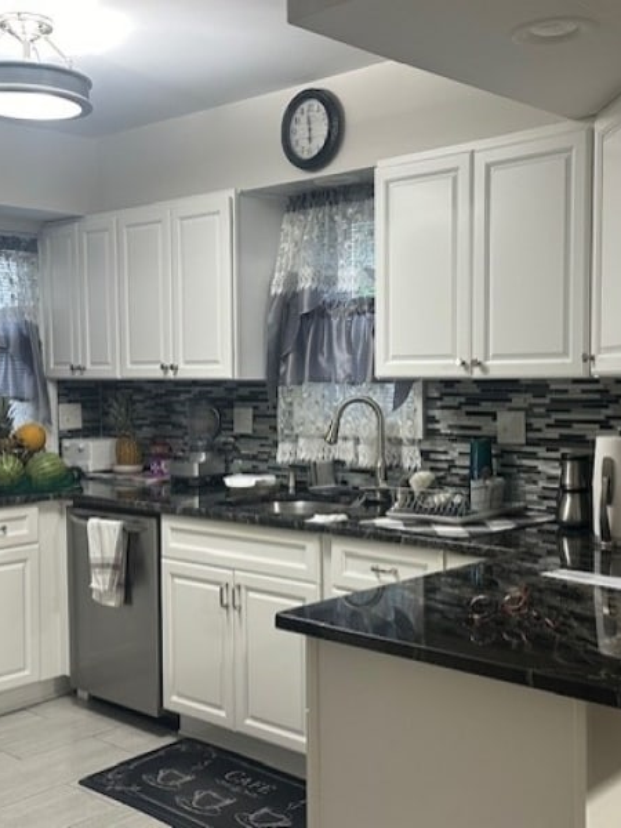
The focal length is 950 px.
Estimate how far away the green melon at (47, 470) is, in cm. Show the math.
Edges: (25, 470), (69, 470)
Physical size ≈ 19.4 cm
Size in the image = 69 − 25 = 44 px
Distance = focal length × physical size ÷ size in the image = 950 × 19.4 ÷ 44 = 418.9 cm
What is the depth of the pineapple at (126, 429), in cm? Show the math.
Edges: (118, 391), (130, 466)
Physical size ≈ 37.8 cm
Size in the image = √((130 − 118)² + (466 − 391)²) = 76 px
Distance = focal length × physical size ÷ size in the image = 950 × 37.8 ÷ 76 = 472.5 cm
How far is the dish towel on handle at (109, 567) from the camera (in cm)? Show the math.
Edges: (106, 518), (106, 606)
Physical size ≈ 34.6 cm
Size in the image = 606 − 518 = 88 px
Distance = focal length × physical size ÷ size in the image = 950 × 34.6 ÷ 88 = 373.5 cm
